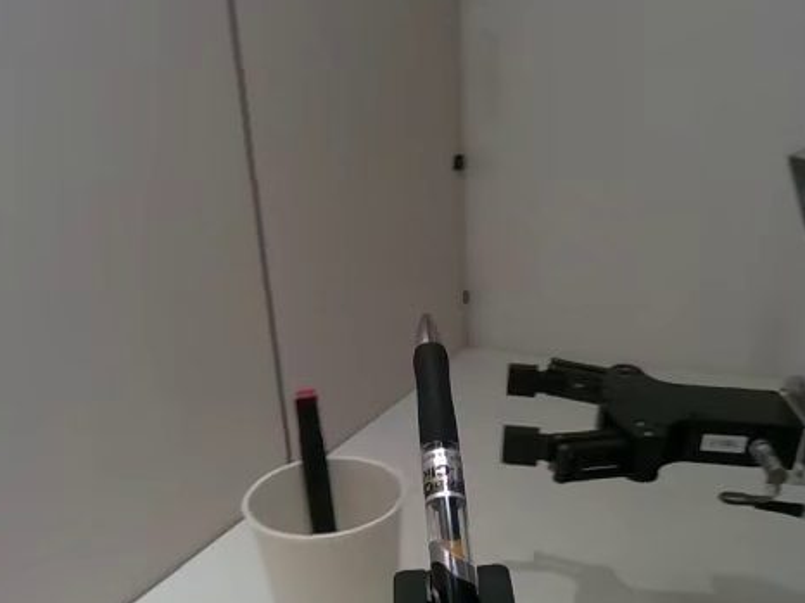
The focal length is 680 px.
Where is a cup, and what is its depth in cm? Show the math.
Pixel: (329, 579)
Edge pixels: (269, 583), (397, 543)
Span in the image = sqrt((397 - 269)^2 + (583 - 543)^2) = 134 px
Physical span: about 7.1 cm
Depth = focal length * physical span / span in the image = 680 * 7.1 / 134 = 36.0 cm
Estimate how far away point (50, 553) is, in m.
0.407
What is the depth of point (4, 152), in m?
0.357
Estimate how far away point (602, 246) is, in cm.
83.2
